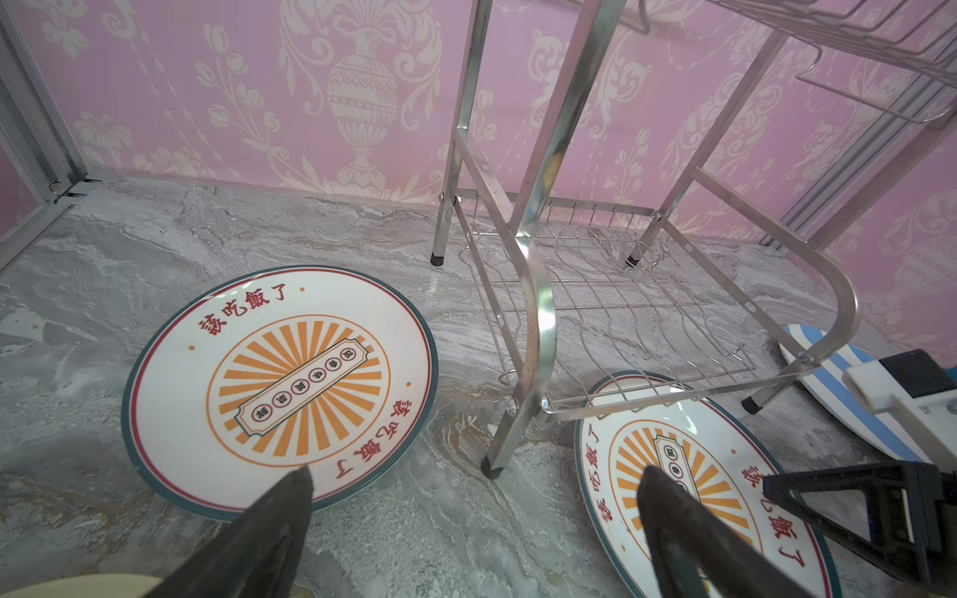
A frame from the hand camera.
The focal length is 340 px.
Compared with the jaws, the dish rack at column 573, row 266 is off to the right.
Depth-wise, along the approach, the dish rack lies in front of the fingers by 378 millimeters.
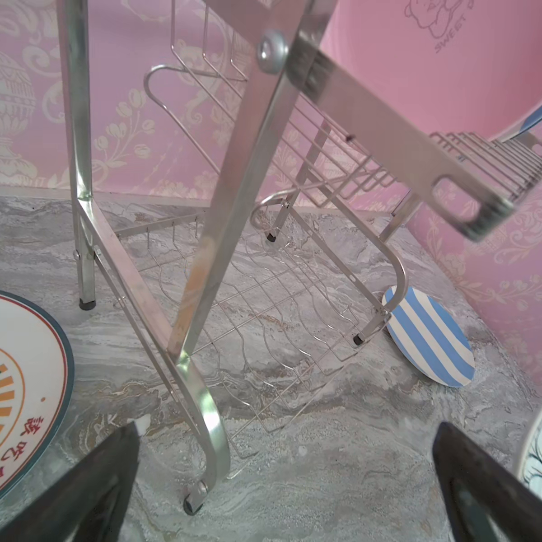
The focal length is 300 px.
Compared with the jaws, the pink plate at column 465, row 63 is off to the right.
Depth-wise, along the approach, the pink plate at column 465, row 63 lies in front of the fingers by 134 millimeters.
